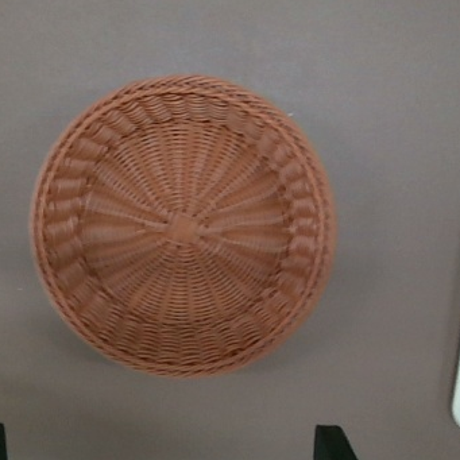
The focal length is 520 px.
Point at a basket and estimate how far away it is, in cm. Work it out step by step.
Location: (182, 216)
Edge pixels: (34, 244), (333, 207)
Span in the image = sqrt((333 - 34)^2 + (244 - 207)^2) = 301 px
Physical span: about 29.0 cm
Depth = focal length * physical span / span in the image = 520 * 29.0 / 301 = 50.1 cm
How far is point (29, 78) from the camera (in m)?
0.531
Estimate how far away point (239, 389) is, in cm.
59.6
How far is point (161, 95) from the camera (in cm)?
48.6
